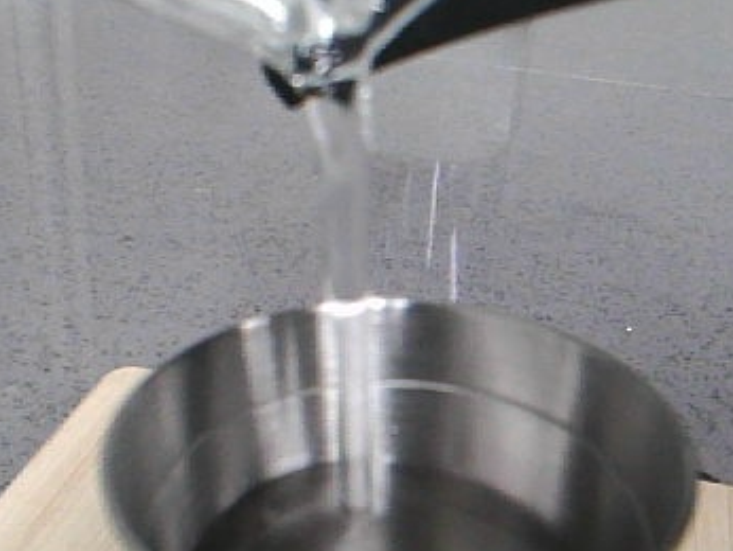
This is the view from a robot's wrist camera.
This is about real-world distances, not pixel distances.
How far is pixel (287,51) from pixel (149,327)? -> 0.327 m
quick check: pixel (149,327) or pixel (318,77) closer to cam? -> pixel (318,77)
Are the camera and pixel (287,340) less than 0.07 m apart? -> no
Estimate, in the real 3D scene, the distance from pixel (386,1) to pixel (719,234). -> 0.465 m
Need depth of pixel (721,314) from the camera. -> 0.442 m
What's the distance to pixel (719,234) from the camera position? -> 0.518 m
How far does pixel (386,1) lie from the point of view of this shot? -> 0.086 m
